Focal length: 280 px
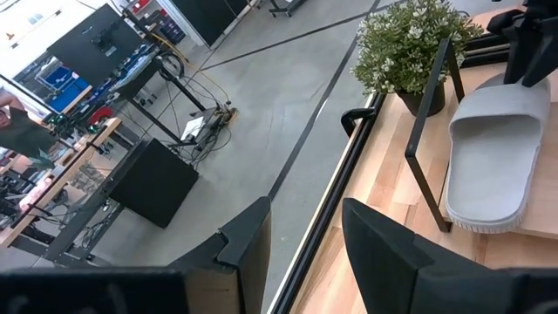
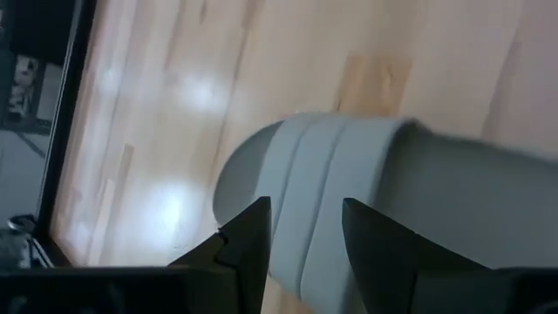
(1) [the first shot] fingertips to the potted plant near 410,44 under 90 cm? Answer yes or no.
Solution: Yes.
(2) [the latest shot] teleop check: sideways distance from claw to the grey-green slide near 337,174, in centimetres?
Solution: 1.4 to the right
